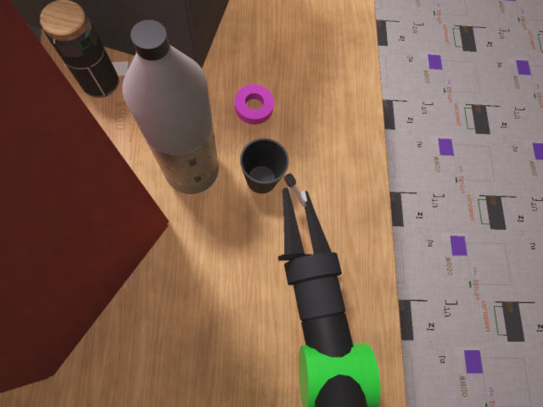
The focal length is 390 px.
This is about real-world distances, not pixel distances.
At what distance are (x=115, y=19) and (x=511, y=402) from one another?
1.443 meters

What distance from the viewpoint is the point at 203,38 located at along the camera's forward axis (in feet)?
2.106

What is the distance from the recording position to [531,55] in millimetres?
1568

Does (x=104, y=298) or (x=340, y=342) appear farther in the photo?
(x=104, y=298)

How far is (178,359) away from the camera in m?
0.547

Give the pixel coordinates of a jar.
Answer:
(79, 47)

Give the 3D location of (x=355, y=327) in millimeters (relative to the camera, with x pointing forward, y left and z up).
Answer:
(578, -126, -186)

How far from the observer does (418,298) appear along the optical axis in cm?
124.8

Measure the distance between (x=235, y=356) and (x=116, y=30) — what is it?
0.544m

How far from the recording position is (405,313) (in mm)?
1232

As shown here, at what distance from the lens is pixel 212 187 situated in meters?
0.624

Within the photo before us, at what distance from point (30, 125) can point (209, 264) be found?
383 mm

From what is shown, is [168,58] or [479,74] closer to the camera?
[168,58]

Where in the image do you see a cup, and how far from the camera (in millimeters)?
(263, 164), 631 millimeters

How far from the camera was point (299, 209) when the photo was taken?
24.59 inches

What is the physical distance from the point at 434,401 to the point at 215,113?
107.7 cm

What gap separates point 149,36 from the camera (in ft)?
1.091

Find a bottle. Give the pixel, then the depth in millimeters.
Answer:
(171, 109), 386 millimeters

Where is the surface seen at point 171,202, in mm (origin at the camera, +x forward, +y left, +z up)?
(612, 158, 2)

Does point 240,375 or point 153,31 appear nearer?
point 153,31
